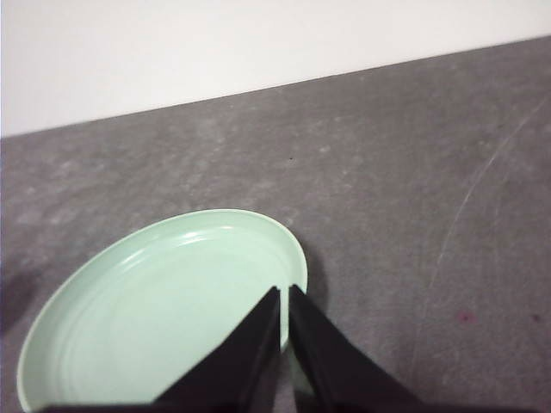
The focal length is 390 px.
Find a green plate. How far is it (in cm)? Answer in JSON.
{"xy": [151, 305], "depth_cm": 30.0}
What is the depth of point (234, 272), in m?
0.307
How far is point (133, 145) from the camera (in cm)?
61.3
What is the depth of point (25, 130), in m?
0.798
